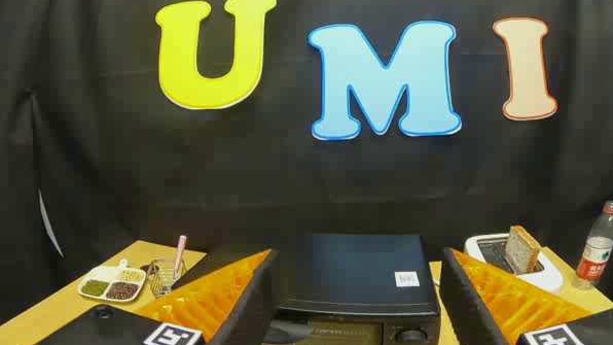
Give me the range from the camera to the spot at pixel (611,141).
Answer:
Looks like 63.6 cm.
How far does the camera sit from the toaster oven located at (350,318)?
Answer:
Its depth is about 33.6 cm.
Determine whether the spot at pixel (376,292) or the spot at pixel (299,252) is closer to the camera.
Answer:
Pretty sure it's the spot at pixel (376,292).
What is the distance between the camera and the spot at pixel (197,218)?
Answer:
The depth is 82.2 cm.
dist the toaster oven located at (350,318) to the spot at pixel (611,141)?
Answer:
roughly 89.6 cm
